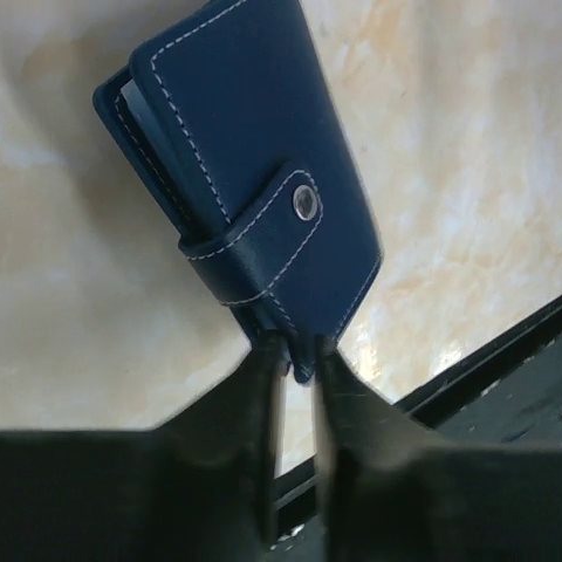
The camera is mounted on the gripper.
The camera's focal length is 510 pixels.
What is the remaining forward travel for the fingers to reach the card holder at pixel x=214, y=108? Still 21 mm.
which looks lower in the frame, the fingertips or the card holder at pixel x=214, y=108 The fingertips are lower in the frame.
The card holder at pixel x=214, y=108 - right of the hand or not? nope
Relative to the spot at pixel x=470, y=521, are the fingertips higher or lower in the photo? In the photo, the fingertips appear higher than the spot at pixel x=470, y=521.
